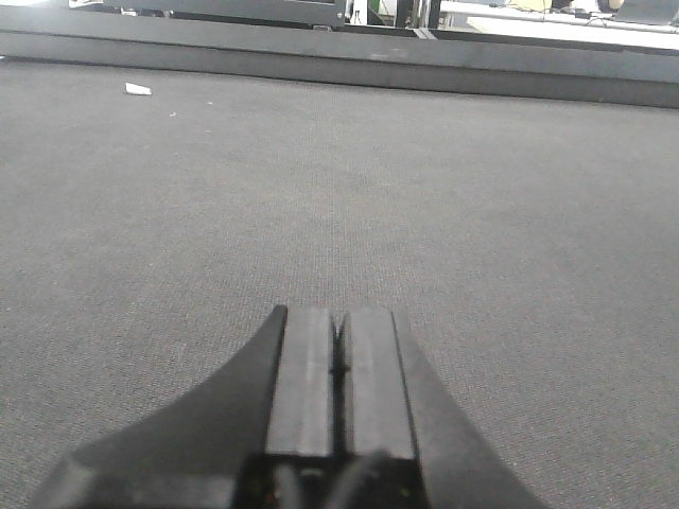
Prompt: Which is closest to the camera between the spot at (503, 407) and the conveyor seen at (340, 180)?
Response: spot at (503, 407)

Prompt: Depth-wise, the small white scrap seen at (138, 88) or the spot at (455, 421): which comes first?
Response: spot at (455, 421)

Prompt: How much is the distance from the conveyor seen at (340, 180) to the small white scrap seen at (138, 88)? Answer in cm. Just the number.
Response: 39.7

Prompt: Roughly how far is the spot at (332, 224) from the spot at (503, 407) in the actual scene? Answer in cm. Just the number.
Response: 21.3

Prompt: So how far away from us is the spot at (306, 128) in this picture? Answer in cm. Just the number.
Response: 66.3

